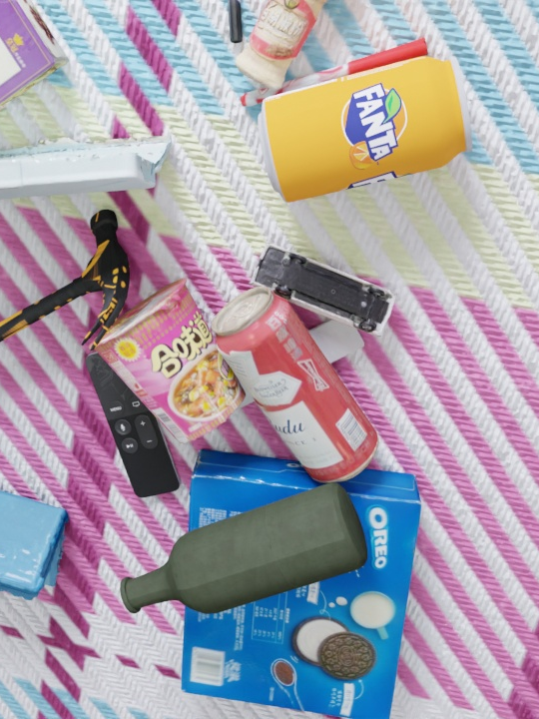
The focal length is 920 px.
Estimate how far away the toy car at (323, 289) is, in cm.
73.6
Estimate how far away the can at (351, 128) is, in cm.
66.6
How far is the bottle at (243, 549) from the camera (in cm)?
75.7
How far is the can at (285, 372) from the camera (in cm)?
73.9
